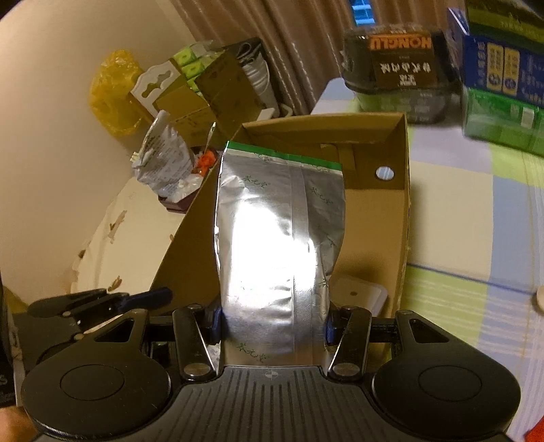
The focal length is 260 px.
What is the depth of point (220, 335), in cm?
10.1
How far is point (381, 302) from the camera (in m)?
0.258
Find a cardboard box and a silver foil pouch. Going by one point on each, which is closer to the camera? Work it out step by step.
Cardboard box: at (363, 141), depth ≈ 26.6 cm
Silver foil pouch: at (280, 209), depth ≈ 12.3 cm
Comparison: 12.3 < 26.6
Answer: silver foil pouch
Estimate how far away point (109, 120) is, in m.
1.042
